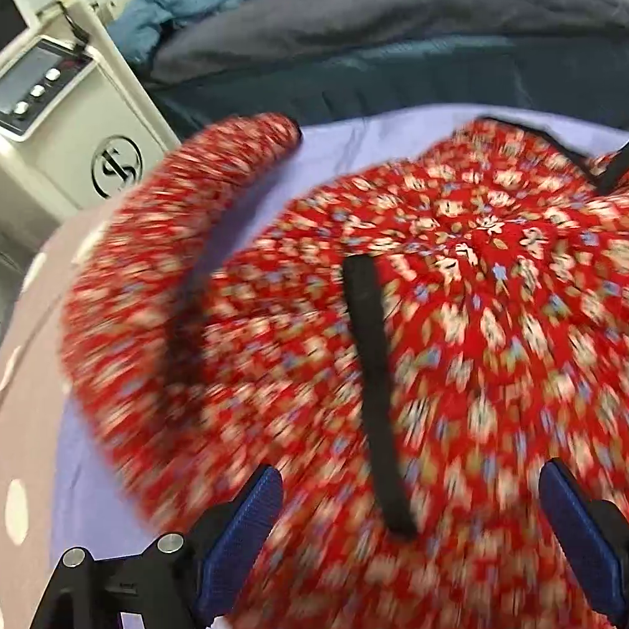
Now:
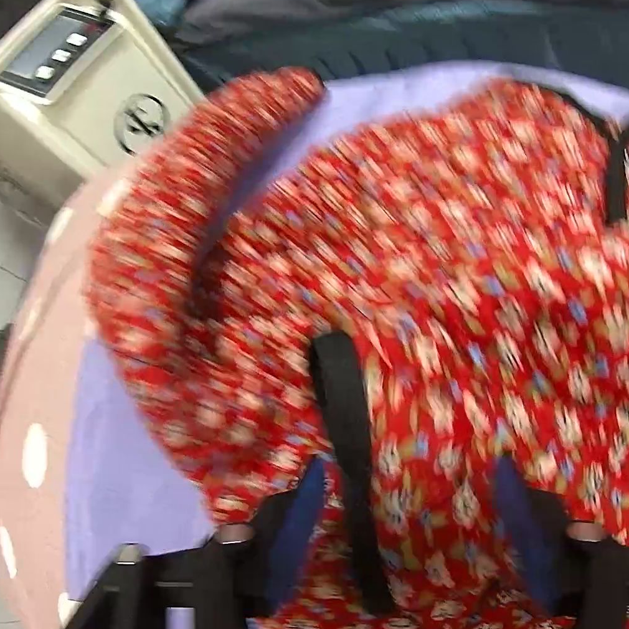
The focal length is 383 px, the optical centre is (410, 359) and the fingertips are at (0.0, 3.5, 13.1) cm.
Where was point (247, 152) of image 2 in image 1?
[222, 201]
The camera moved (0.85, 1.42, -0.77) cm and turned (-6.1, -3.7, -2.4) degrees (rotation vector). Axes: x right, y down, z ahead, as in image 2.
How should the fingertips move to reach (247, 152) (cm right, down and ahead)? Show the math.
In image 1: (222, 201)
Lens distortion: too large to triangulate
Depth ≈ 24.7 cm
Right of the camera ≈ -12.7 cm
Down from the camera ≈ -16.1 cm
Offset = (right, down, depth) - fingertips = (-12.7, -16.1, 24.7) - (0.0, 3.5, 13.1) = (-12.7, -19.6, 11.6) cm
Would closing now pinch that exact spot? no
